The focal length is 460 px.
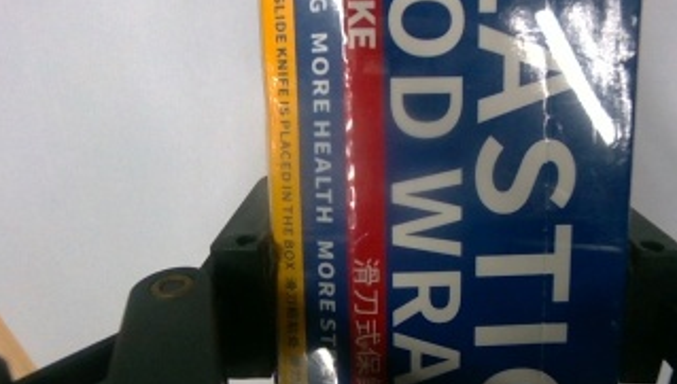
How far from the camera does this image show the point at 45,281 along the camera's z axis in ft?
0.600

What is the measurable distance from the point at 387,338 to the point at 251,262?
0.022 metres

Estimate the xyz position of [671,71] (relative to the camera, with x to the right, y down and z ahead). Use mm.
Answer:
(116, -42, 150)

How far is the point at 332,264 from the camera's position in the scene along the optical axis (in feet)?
0.207

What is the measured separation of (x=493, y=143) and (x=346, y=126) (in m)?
0.019

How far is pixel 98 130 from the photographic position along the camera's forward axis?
0.586ft

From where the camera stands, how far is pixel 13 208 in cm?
18.4

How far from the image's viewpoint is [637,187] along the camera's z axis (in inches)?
6.00

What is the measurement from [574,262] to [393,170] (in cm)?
2.8

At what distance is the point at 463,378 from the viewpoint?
66 mm

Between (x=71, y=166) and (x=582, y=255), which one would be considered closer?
(x=582, y=255)

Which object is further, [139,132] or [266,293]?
[139,132]

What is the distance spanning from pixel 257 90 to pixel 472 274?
128mm

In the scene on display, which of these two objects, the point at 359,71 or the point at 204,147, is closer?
the point at 359,71

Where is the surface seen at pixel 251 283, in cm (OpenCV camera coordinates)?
(-1.2, 1.3, 6.8)

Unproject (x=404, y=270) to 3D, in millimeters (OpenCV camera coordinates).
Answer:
(9, 11, 62)

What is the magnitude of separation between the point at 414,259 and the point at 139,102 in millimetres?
148

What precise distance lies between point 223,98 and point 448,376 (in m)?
0.135

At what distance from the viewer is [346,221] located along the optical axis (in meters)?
0.061

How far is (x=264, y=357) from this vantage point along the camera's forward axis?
2.78 inches

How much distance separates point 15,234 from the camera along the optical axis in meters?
0.184
